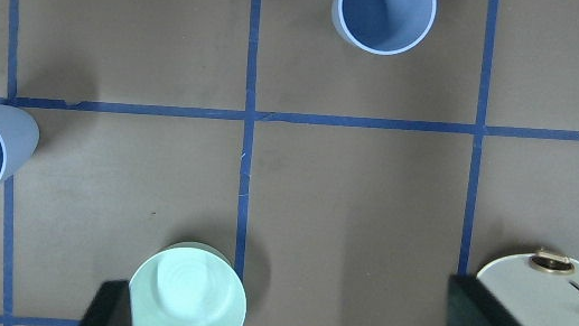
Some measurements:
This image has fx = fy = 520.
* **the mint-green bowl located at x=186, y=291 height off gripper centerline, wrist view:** down 18 cm
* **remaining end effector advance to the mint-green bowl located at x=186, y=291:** 37 cm
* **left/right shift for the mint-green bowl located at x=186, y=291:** left 8 cm
